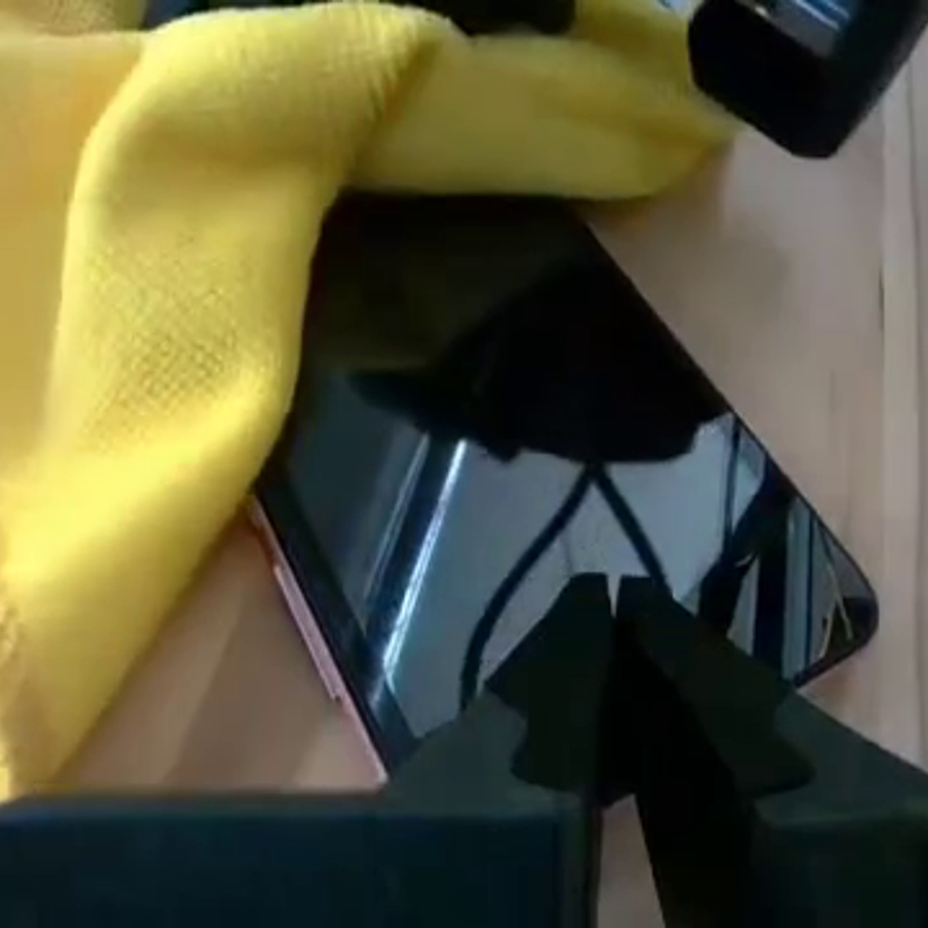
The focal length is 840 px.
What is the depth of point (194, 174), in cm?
13.0
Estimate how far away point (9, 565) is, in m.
0.117
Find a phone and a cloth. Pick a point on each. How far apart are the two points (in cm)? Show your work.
Phone: at (514, 452), depth: about 13.7 cm
Cloth: at (21, 184), depth: about 13.7 cm
Gap in the image plane: about 9.3 cm
Depth gap = 13.7 - 13.7 = 0.0 cm
Distance = sqrt(gap in the image plane^2 + depth gap^2) = sqrt(9.3^2 + 0.0^2) = 9.3 cm
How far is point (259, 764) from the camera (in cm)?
11.7
